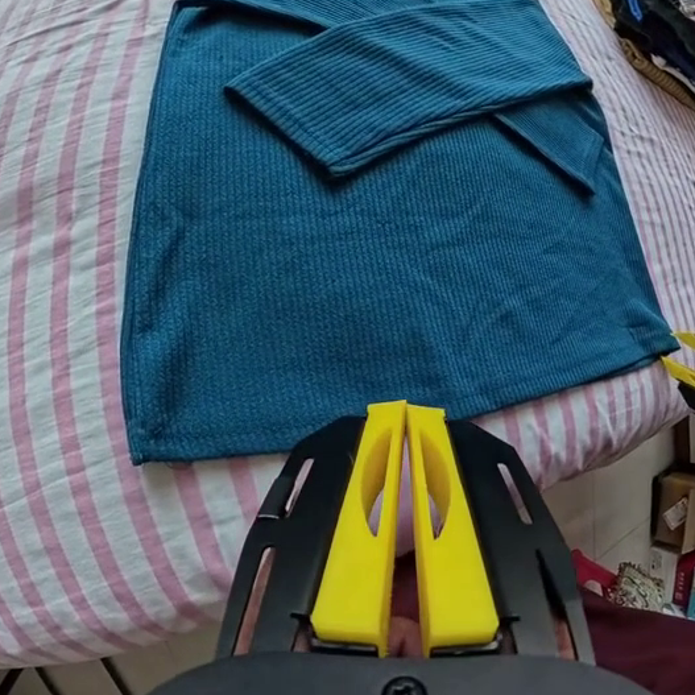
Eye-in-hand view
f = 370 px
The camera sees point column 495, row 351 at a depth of 0.310 meters.
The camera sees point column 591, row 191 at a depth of 0.391 meters.
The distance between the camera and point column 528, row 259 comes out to 0.348 meters.
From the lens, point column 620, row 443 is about 0.363 meters away.
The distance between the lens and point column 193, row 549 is 0.226 meters.
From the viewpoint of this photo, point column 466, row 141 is 0.343 meters away.
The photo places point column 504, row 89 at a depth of 0.362 meters.
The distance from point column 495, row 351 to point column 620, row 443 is 0.236 meters.
